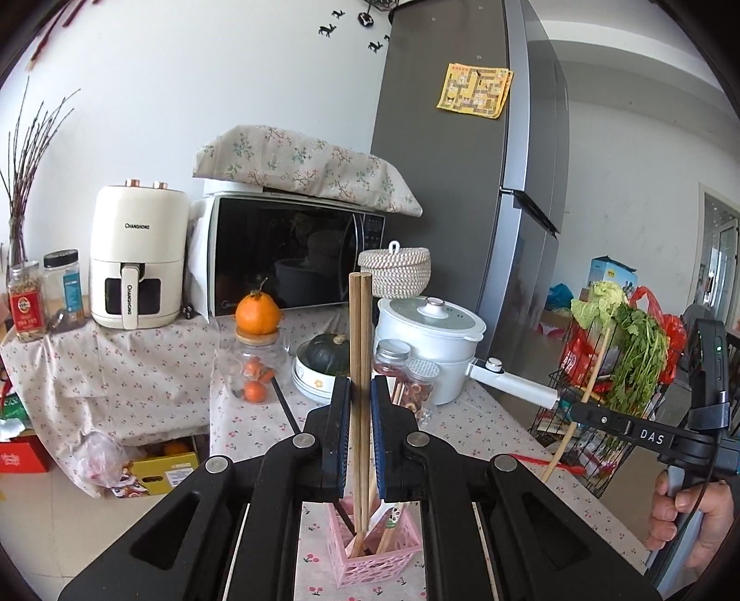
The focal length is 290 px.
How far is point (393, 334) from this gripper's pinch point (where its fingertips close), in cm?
42.1

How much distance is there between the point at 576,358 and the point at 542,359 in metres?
1.618

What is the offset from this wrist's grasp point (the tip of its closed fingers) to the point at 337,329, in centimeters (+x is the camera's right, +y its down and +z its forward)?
(-7.1, 1.7, 70.2)

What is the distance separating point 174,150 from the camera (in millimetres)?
582

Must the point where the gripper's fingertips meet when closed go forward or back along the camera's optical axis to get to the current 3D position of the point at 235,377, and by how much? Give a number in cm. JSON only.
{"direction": "forward", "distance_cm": 34.6}

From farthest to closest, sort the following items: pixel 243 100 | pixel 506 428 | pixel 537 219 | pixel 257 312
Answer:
1. pixel 537 219
2. pixel 243 100
3. pixel 506 428
4. pixel 257 312

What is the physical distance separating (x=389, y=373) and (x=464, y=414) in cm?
22.3

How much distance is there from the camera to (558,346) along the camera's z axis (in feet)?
7.236

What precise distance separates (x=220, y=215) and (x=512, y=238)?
28.09 inches

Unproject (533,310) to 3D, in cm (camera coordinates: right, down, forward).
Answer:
(80.8, -0.6, 115.8)

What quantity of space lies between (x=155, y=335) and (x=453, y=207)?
868mm

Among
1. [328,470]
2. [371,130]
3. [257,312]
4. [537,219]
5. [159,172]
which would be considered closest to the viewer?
[328,470]

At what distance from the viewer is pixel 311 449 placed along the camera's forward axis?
0.238ft

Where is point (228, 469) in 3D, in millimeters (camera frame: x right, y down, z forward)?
(-35, 42, 60)

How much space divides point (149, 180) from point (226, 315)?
485 mm

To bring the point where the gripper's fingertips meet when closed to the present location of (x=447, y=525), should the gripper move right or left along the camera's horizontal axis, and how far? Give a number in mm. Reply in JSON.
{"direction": "right", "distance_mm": 18}

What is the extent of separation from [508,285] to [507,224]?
170mm

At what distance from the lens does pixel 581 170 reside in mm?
2207

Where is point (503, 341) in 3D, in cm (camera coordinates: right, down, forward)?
(48.5, 10.2, 88.0)

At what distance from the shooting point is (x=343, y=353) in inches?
21.49

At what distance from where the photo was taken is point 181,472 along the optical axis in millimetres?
501

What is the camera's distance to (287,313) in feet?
2.325

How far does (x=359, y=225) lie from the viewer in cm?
70.9

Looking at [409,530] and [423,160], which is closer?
[409,530]

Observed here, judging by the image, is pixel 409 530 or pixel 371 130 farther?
pixel 371 130

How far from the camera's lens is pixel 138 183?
1.389 ft

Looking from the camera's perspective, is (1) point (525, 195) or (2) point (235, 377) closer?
(2) point (235, 377)
